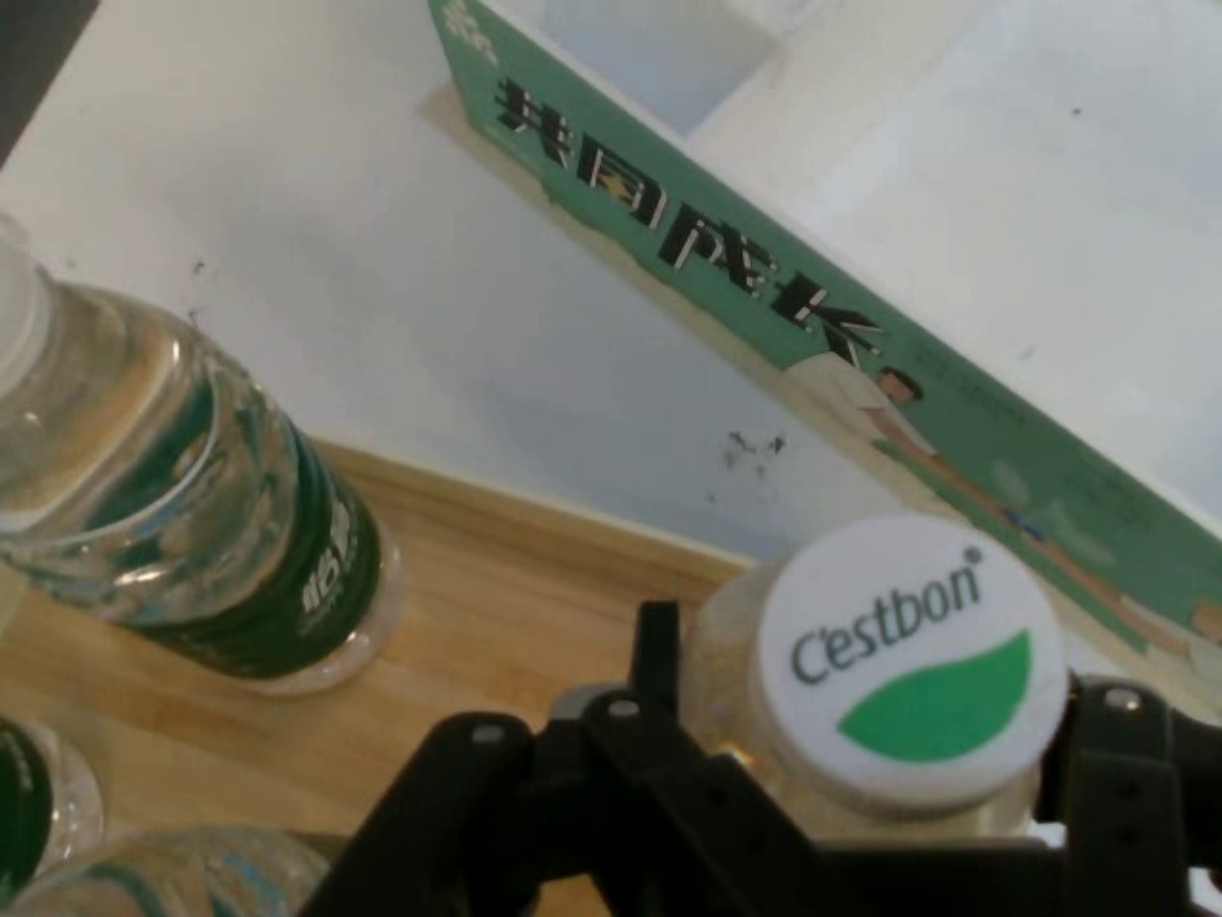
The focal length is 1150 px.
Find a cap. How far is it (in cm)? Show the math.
Pixel: (909, 682)
Endpoints: (774, 742), (1041, 590)
Size in the image = sqrt((1041 - 774)^2 + (742 - 590)^2) = 307 px
True size: about 3.8 cm
Depth = focal length * true size / size in the image = 1150 * 3.8 / 307 = 14.2 cm
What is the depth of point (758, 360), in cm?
36.4
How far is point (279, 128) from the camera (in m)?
0.421
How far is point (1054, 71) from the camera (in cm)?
39.1
